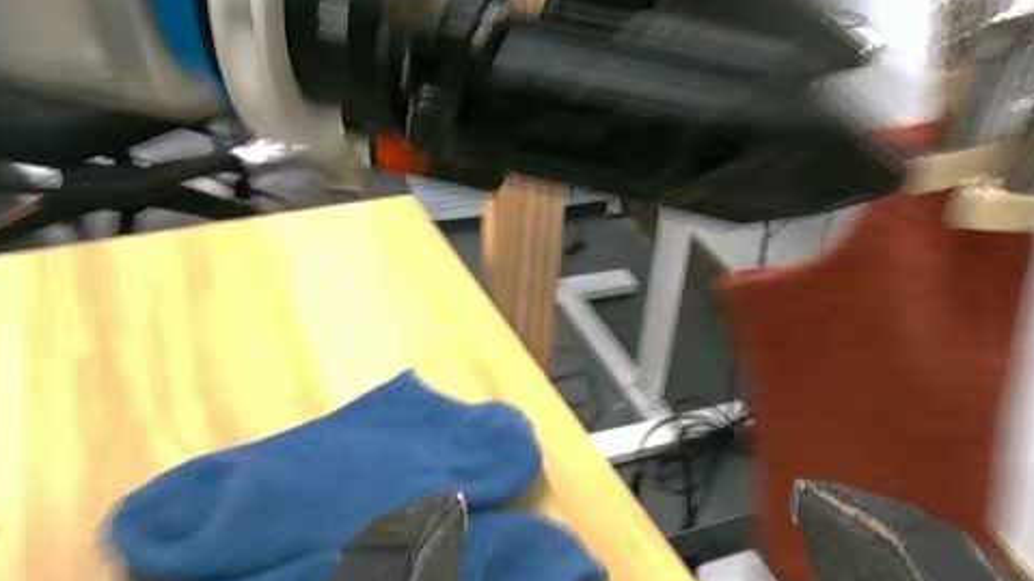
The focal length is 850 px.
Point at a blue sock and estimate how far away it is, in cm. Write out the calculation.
Pixel: (262, 504)
Edges: (110, 534), (526, 419)
Apparent size = sqrt((526 - 110)^2 + (534 - 419)^2) = 432 px
Physical size: about 18.7 cm
Distance = focal length * physical size / apparent size = 850 * 18.7 / 432 = 36.8 cm
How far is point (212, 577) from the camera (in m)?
0.336
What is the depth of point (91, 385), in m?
0.439
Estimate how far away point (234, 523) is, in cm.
34.5
